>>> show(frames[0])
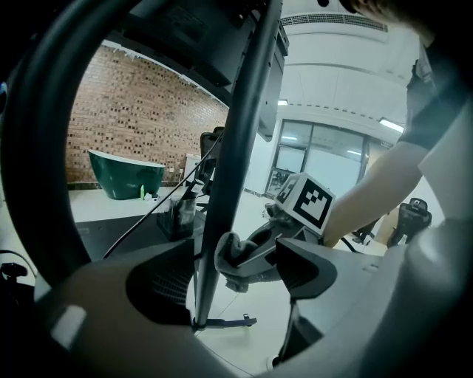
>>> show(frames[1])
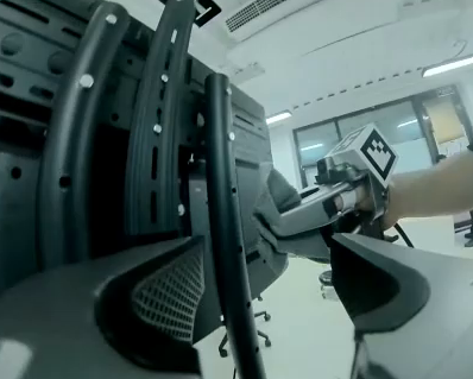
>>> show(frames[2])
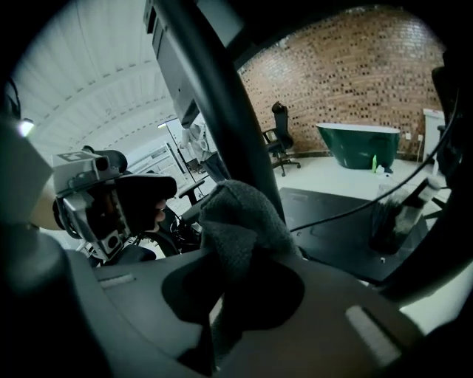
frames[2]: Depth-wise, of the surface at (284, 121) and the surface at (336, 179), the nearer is the surface at (336, 179).
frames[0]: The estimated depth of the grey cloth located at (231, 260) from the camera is 5.4 in.
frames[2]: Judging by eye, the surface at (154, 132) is 139.3 in from the camera.
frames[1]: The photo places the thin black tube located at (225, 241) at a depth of 11.2 in.
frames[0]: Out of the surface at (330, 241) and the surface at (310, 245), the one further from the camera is the surface at (330, 241).
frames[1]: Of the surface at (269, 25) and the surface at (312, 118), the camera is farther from the surface at (312, 118).
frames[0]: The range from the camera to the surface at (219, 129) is 48.9 in.
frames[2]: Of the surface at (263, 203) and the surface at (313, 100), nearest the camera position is the surface at (263, 203).
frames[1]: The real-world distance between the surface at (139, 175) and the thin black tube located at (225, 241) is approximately 6.1 in.
